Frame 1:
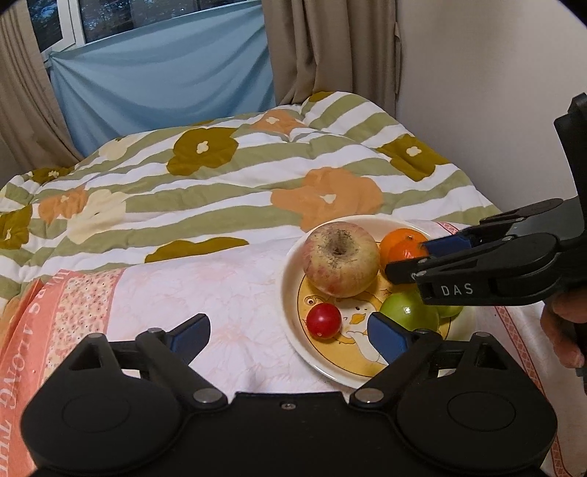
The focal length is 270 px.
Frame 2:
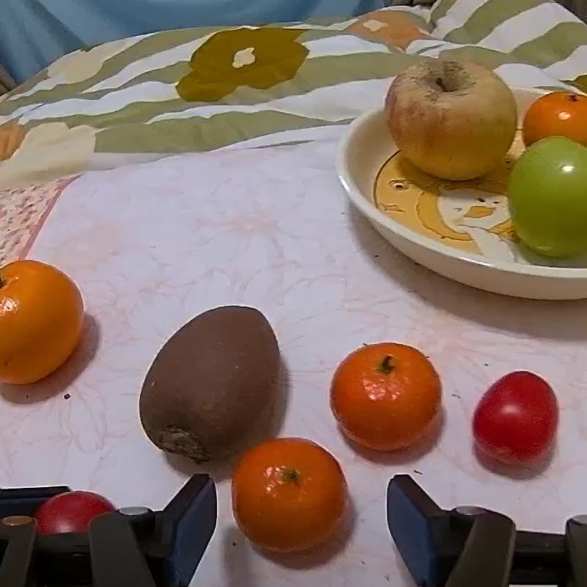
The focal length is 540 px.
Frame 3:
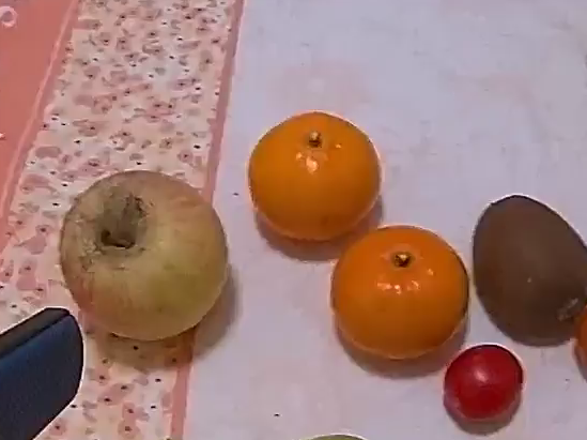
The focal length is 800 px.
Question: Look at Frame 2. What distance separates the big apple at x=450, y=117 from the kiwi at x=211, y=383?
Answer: Roughly 18 centimeters.

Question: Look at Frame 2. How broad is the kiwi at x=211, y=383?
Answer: Best guess: 6 centimeters.

